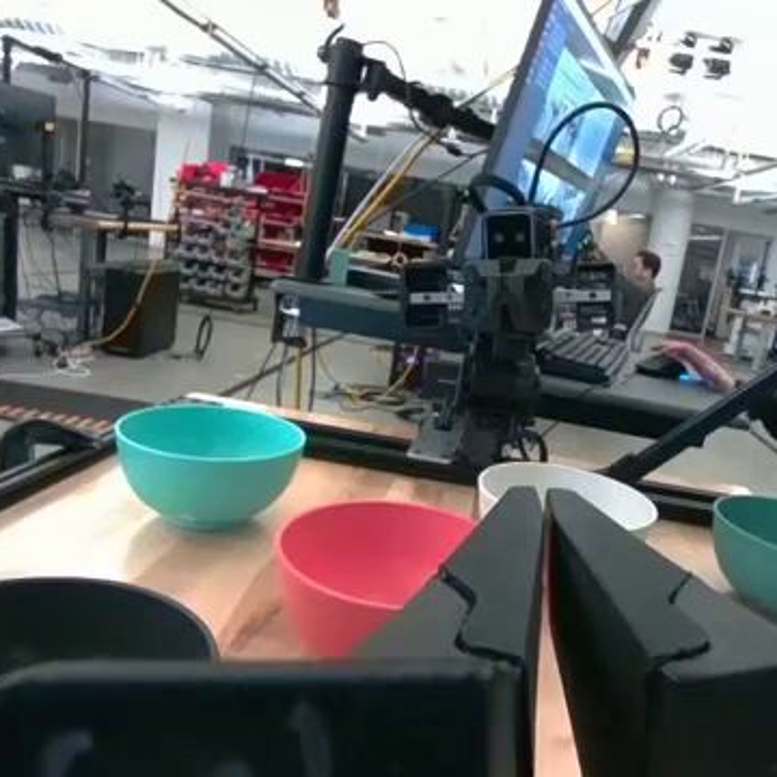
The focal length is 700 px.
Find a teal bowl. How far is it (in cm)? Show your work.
Position in the image: (201, 460)
Edge pixels: (121, 467), (296, 467)
Size in the image = 296 - 121 = 175 px
True size ~ 10.8 cm
Depth = focal length * true size / size in the image = 700 * 10.8 / 175 = 43.2 cm
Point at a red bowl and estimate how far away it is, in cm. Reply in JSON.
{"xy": [365, 551], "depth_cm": 41.0}
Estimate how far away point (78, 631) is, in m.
0.314
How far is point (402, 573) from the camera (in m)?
0.410
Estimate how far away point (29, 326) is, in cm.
349.4
